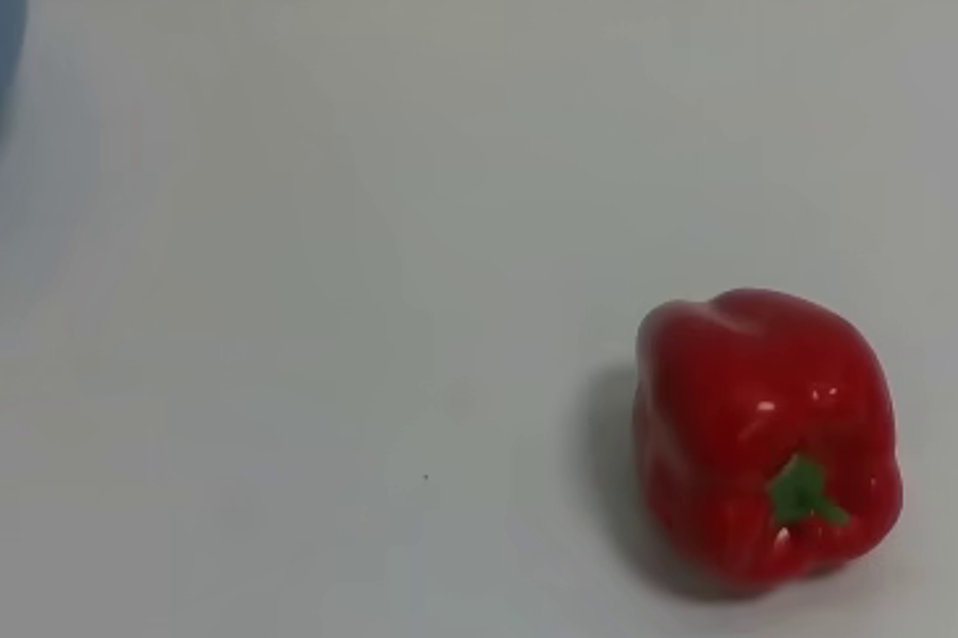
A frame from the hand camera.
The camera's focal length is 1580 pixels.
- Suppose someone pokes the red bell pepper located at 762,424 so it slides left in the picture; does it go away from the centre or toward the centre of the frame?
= toward the centre
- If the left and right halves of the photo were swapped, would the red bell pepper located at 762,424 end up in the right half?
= no
